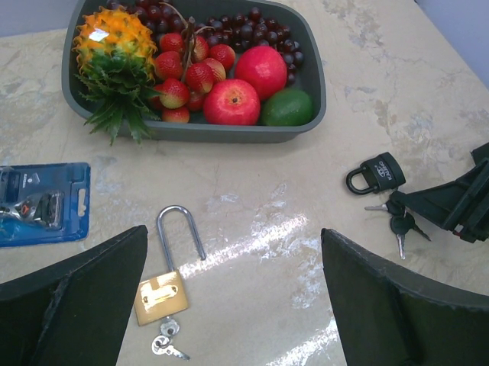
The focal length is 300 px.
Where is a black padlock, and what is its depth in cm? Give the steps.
Pixel: (383, 173)
Endpoints: (348, 189), (399, 166)
Size in pixels = √((399 − 348)² + (189 − 166)²) = 56 px
Actual size ≈ 8.9 cm
Distance from the camera = focal length × actual size ÷ size in pixels = 300 × 8.9 ÷ 56 = 47.7 cm
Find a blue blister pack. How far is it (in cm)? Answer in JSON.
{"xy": [44, 198], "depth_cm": 35.4}
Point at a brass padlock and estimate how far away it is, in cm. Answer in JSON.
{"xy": [160, 296], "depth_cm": 33.6}
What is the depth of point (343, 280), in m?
0.113
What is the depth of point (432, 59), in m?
0.623
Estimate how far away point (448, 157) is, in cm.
52.4
